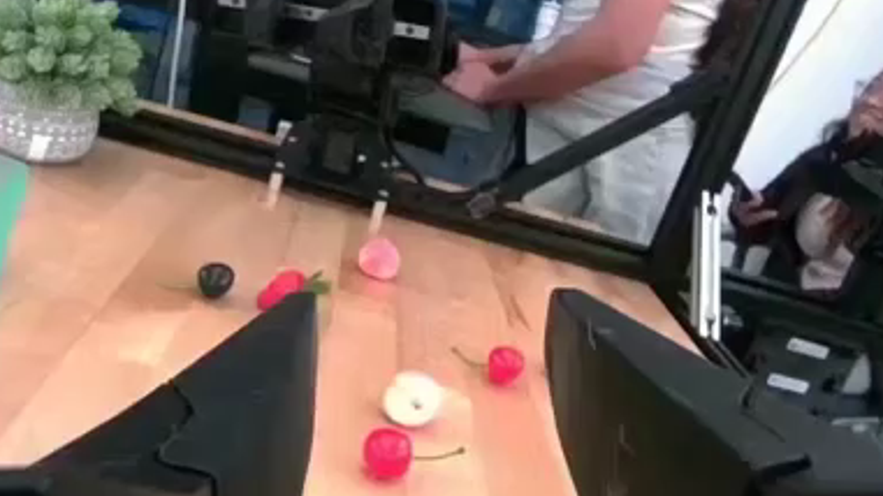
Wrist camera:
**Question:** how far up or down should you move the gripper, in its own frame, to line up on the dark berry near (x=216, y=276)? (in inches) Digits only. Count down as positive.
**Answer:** 6.5

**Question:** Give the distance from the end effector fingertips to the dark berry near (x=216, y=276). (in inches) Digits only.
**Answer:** 16.2

